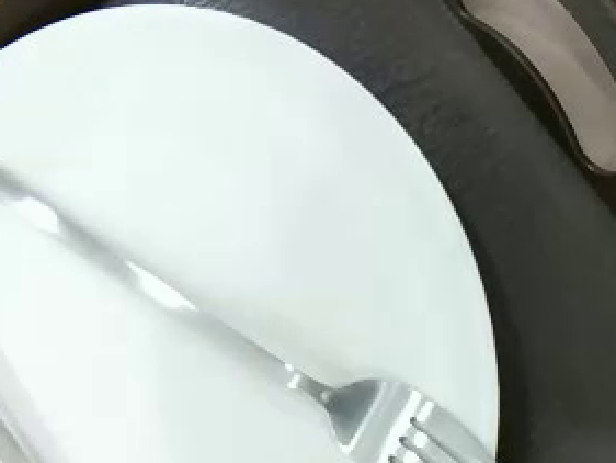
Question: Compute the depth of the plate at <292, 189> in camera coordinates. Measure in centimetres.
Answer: 23.8 centimetres.

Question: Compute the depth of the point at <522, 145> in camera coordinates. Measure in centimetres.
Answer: 24.0 centimetres.

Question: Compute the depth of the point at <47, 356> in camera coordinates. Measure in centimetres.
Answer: 26.1 centimetres.

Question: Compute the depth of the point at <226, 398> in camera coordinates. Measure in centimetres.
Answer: 24.0 centimetres.

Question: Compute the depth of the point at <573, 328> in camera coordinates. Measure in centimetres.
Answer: 22.7 centimetres.

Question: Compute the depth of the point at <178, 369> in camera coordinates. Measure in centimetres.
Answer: 24.7 centimetres.

